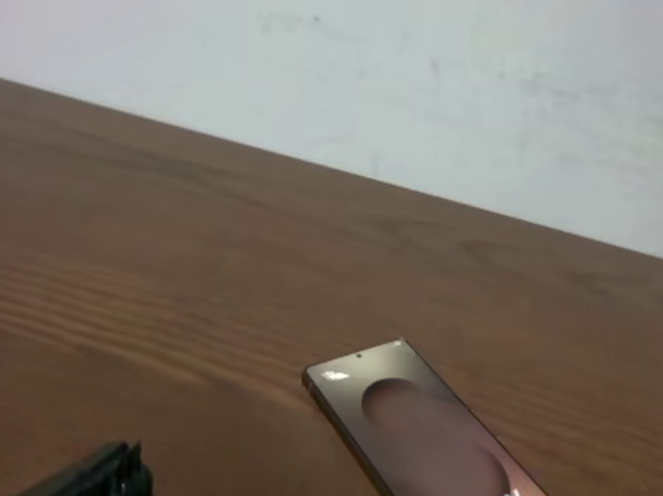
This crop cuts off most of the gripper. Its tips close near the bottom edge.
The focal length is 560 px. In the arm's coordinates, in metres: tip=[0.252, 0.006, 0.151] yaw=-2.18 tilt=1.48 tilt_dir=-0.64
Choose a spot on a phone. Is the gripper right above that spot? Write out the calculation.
Phone: pixel (437, 483)
Going straight down, the gripper lands: below the picture
Error right in the picture ~ 0.053 m
Error up in the picture ~ 0.125 m
Picture right, in the arm's axes = (cos(yaw), sin(yaw)) = (cos(-2.18), sin(-2.18)) = (-0.572, -0.820)
Picture up, in the arm's axes = (-sin(yaw), cos(yaw)) = (0.820, -0.572)
Move = error right * picture right + error up * picture up = 0.053 * (-0.572, -0.820) + 0.125 * (0.820, -0.572) = (0.072, -0.115) m
Target = tip + move = (0.252, 0.006) + (0.072, -0.115) = (0.324, -0.109) m
Length of the move = sqrt(0.072**2 + (-0.115)**2) = 0.136 m
Lined up (within 0.02 m)? 0.136 >= 0.02, so no
